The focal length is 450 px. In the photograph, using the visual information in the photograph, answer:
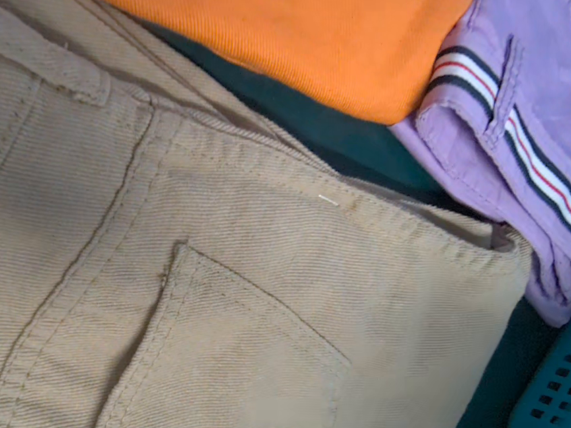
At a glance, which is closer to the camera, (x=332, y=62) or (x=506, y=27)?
(x=332, y=62)

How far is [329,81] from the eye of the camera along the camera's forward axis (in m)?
0.197

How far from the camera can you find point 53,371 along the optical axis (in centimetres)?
15.2

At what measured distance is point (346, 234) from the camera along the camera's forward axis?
20.9 cm

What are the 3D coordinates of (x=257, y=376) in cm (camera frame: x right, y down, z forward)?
(-1.4, 6.6, 19.4)

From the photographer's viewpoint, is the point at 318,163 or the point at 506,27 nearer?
the point at 318,163

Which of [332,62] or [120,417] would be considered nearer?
[120,417]

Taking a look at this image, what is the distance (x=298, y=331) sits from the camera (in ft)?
0.661

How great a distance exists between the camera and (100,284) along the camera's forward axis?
0.511 ft

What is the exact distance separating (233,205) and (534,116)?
0.169 m

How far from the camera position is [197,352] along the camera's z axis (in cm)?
17.8

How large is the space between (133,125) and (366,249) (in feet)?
0.383

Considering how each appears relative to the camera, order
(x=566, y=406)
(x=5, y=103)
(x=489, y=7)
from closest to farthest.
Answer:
(x=5, y=103), (x=489, y=7), (x=566, y=406)

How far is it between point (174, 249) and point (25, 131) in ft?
0.215

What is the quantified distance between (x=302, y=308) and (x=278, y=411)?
0.150 ft

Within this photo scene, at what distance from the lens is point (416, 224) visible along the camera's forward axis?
228 mm

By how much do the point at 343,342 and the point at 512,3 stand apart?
16.8 centimetres

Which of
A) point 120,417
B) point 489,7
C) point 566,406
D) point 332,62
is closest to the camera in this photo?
point 120,417

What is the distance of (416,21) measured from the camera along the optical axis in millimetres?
212

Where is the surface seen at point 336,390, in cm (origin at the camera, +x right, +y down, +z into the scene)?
(2.1, 7.8, 22.1)

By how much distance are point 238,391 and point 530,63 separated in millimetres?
205

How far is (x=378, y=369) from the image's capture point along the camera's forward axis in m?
0.234

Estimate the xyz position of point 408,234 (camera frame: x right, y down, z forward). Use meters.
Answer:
(0.054, 0.010, 0.228)
